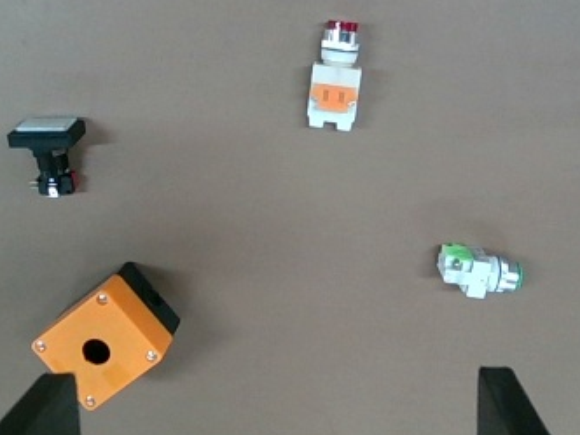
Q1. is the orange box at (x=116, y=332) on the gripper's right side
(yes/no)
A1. no

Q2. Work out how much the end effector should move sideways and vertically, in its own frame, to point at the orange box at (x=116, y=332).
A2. Shift 14.9cm to the left and 12.2cm down.

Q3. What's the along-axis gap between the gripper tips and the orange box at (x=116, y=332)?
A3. The orange box at (x=116, y=332): 33.9cm.

